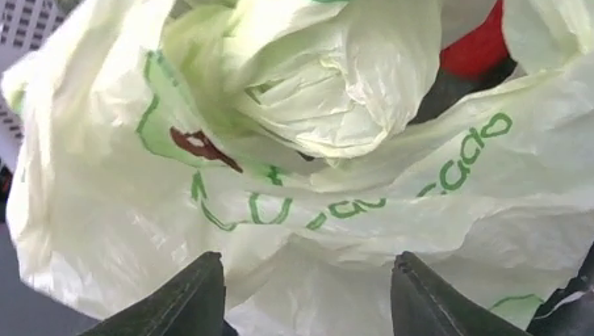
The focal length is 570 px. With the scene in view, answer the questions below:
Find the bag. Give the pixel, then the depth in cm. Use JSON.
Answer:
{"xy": [347, 169], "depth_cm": 16.6}

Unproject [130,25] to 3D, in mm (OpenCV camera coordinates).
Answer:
(-40, -34, 141)

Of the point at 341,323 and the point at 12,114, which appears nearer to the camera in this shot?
the point at 341,323

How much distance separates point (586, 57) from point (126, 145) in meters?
0.12

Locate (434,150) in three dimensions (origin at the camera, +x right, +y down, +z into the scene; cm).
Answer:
(4.0, -0.5, 16.6)

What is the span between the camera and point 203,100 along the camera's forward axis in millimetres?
152

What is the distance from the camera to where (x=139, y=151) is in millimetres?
153

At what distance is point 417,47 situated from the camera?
0.16m

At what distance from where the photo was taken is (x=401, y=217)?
16.6 cm

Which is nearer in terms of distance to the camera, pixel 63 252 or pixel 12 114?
pixel 63 252

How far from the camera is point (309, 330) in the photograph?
203mm

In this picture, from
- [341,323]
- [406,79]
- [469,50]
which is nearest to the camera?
[406,79]

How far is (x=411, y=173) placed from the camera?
162 mm

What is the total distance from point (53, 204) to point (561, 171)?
14.1cm

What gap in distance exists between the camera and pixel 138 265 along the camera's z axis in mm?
166

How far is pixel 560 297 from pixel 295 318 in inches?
7.42

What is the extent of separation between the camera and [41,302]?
0.63m

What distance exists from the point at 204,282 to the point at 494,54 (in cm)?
22.7
